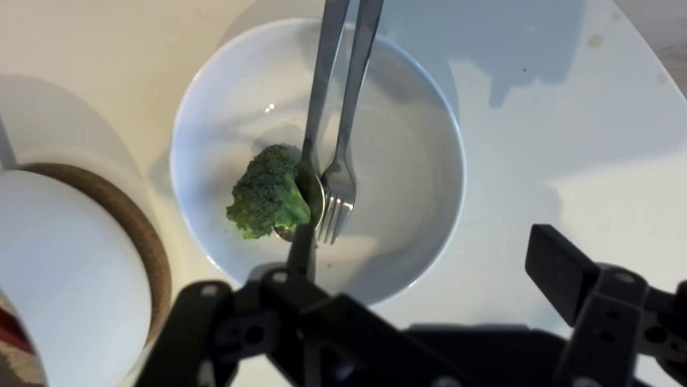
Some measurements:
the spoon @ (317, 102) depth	235 millimeters
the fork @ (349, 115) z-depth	263 millimeters
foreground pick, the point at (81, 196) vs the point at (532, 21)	The point at (532, 21)
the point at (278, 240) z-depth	303 millimeters
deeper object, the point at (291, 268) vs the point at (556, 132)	The point at (556, 132)
